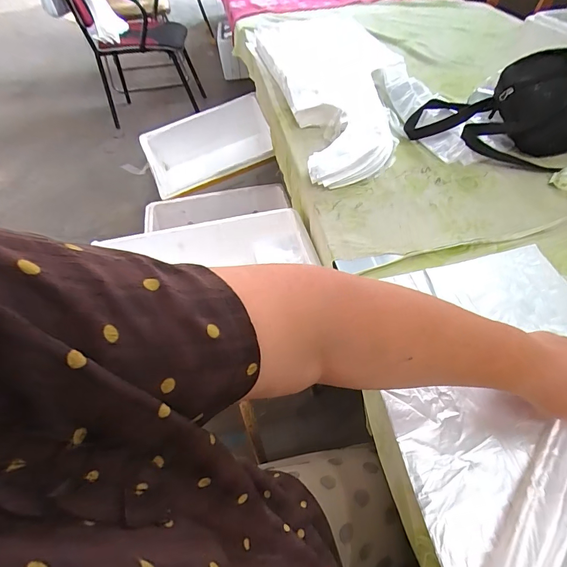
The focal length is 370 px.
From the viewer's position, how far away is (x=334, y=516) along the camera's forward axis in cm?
41.8

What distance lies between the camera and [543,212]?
569 mm

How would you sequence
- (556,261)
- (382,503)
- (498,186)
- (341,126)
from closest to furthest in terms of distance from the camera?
(382,503), (556,261), (498,186), (341,126)

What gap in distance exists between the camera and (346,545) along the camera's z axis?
0.40 meters

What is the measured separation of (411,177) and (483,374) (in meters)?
0.48

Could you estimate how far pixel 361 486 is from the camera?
44.0cm

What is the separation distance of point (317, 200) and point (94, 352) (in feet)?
1.86

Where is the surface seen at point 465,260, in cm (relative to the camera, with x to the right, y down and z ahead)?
(27.3, -3.4, 52.5)

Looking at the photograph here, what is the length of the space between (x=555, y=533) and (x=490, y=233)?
0.41 metres

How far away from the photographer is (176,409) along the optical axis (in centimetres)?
19.6

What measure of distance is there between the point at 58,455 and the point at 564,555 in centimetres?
36.5

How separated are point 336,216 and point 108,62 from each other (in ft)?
7.80

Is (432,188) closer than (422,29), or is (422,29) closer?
(432,188)

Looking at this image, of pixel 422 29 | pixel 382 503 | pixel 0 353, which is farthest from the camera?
pixel 422 29

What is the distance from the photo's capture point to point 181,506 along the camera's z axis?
21.8 centimetres

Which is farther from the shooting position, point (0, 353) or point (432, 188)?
point (432, 188)

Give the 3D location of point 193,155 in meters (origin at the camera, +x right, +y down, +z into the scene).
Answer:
(-0.399, -0.581, 1.762)

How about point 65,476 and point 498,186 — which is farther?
point 498,186

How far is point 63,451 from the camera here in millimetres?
154

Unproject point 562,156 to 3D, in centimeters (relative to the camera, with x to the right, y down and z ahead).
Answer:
(53.5, -24.2, 66.3)

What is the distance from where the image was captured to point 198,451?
0.22 metres

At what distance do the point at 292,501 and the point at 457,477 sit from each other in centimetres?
18.9

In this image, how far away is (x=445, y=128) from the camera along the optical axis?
70.7 centimetres
